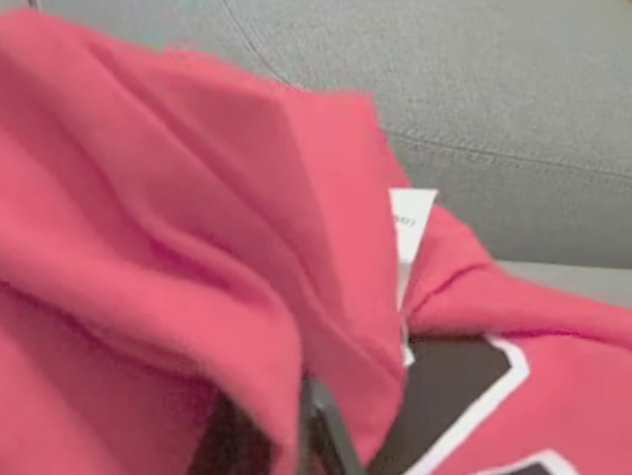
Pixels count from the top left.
From this vantage point, how far off is the point at (483,21)?
Answer:
63.2 cm
Guess how far the point at (203,166) is from the lens.
Answer:
10.8 cm
How far off is the point at (137,173) from whoever took this picture?
Answer:
10.7 cm
